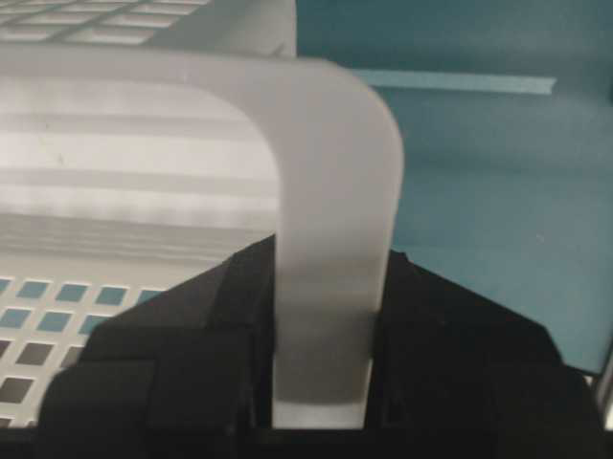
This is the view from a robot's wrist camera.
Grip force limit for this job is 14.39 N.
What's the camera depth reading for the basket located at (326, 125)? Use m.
Roughly 0.094 m.
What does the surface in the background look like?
It's a flat teal or blue-green surface with a pale strip near the top.
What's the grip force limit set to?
14.39 N
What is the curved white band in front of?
It's in front of the black gripper parts at the bottom of the view.
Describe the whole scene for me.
A white plastic item with slats and a grid of square holes fills the left side, and a thick curved white band runs down the middle, close to the camera. Black gripper parts show at the bottom on both sides of the band. Behind it all is a flat teal surface with a pale strip near the top.
